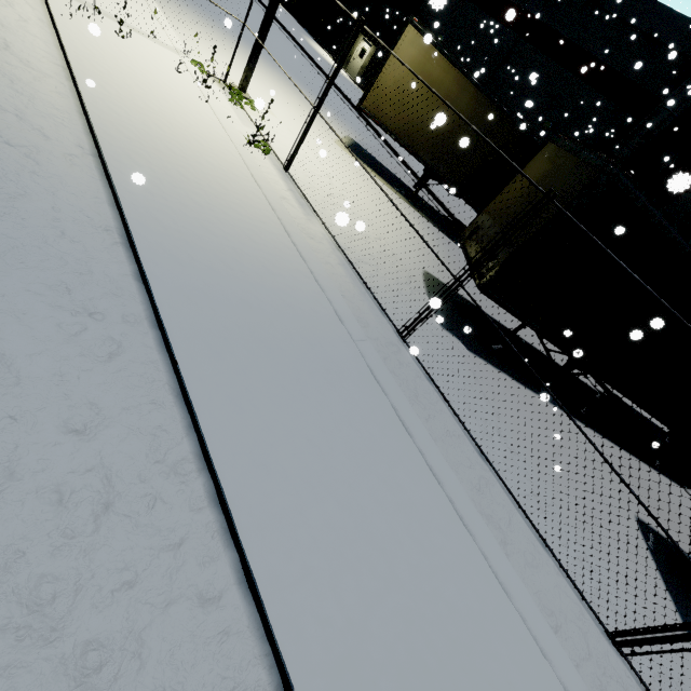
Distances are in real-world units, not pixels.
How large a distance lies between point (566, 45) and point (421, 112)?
44.7 ft

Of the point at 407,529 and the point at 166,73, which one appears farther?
the point at 166,73

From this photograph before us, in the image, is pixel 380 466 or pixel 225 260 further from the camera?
pixel 225 260

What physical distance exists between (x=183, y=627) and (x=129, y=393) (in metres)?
1.78

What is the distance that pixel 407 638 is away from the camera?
2.88 m

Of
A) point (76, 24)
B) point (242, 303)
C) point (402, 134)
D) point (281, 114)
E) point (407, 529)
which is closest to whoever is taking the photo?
point (407, 529)

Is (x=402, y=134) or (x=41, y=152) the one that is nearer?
(x=41, y=152)

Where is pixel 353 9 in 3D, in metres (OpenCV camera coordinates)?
(0.64, -26.74, 27.47)

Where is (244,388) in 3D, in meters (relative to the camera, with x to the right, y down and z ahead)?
(-1.01, 0.43, 3.47)

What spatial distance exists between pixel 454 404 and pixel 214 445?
4.18 meters

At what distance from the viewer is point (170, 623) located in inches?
87.4

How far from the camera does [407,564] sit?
10.8 ft

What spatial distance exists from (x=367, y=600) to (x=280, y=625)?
797 millimetres

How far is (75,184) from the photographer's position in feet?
13.3

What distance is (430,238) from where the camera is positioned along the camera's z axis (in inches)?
479

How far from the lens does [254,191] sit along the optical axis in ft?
20.3

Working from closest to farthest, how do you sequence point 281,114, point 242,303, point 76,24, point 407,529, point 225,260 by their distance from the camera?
point 407,529 → point 242,303 → point 225,260 → point 76,24 → point 281,114

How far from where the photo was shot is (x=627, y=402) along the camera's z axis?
12781mm

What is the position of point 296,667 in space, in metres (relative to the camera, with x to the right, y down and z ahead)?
(-0.33, 2.17, 2.33)

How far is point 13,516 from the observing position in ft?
6.94

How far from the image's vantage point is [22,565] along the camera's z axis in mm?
2012

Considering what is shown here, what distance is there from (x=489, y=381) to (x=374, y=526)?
523 cm

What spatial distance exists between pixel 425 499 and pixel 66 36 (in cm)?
910
